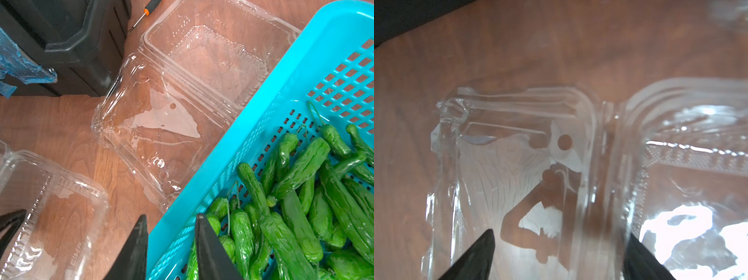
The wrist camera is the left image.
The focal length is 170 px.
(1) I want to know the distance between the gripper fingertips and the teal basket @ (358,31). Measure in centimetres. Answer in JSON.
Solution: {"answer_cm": 22.2}
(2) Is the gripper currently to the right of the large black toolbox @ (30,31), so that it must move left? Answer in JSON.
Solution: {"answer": true}
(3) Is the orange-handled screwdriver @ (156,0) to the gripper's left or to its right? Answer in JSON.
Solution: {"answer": "left"}
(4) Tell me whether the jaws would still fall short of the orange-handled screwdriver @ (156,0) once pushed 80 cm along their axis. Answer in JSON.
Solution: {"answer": false}
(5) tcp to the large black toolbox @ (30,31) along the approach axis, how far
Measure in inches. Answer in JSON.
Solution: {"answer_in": 3.9}
